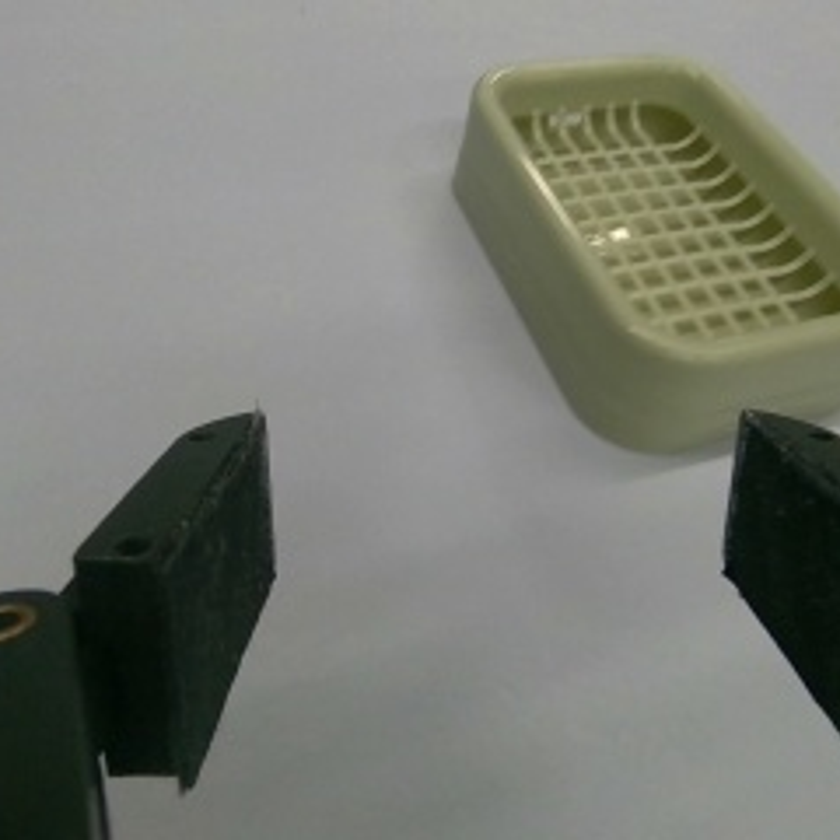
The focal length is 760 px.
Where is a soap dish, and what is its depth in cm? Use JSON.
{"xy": [715, 295], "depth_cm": 20.0}
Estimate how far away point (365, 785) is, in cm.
13.8
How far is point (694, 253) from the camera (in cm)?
20.8
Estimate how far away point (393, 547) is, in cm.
16.7
